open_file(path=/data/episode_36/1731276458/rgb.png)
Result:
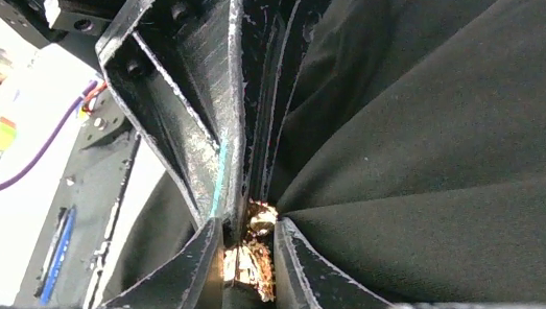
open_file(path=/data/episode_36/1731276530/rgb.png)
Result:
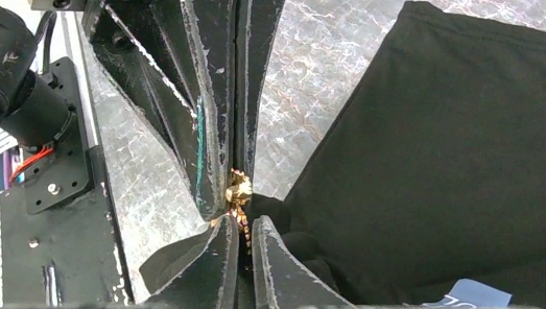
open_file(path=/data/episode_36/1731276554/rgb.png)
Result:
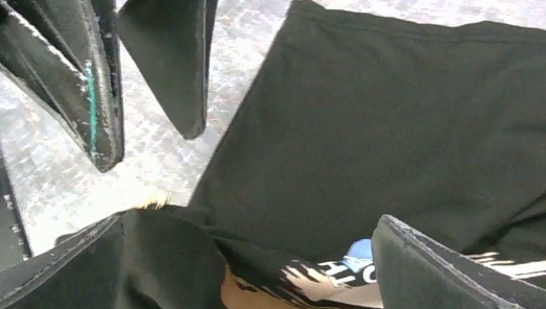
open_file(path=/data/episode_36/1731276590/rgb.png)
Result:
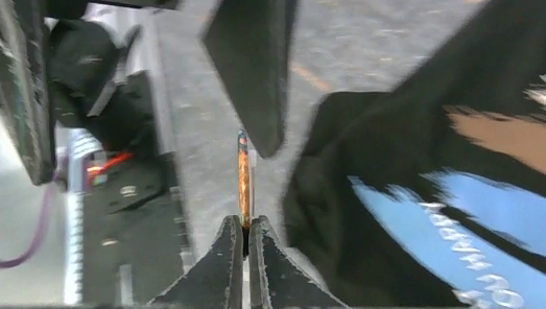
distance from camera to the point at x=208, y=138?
About 46.6cm from the camera.
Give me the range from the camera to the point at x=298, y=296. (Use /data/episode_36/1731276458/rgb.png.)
Approximately 8.6cm.
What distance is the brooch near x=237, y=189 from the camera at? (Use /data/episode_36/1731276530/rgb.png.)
Somewhere near 14.7cm.
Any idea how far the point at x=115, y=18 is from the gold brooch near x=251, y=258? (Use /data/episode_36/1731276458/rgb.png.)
That's roughly 9.4cm.
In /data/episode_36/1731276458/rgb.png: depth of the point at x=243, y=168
I'd estimate 14.2cm.
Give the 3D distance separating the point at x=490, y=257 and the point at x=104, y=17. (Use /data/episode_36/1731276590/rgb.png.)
I get 62.7cm.
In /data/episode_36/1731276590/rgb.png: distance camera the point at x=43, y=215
It's 48.3cm away.
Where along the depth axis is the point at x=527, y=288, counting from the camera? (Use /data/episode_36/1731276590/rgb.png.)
Depth: 28.4cm.
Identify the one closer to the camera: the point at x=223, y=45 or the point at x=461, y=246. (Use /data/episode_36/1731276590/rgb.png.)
The nearer one is the point at x=223, y=45.
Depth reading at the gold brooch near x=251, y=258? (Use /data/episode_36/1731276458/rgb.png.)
It's roughly 14.6cm from the lens.
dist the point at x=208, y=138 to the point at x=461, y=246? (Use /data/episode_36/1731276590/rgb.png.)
Approximately 26.3cm.
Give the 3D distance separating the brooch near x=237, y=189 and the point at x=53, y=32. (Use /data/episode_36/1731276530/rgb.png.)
Around 52.3cm, point to point.
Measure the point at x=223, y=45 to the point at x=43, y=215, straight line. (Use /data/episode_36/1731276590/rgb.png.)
Around 37.7cm.
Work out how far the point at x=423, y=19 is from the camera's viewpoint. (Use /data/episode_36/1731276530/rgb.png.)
40.6cm, roughly.
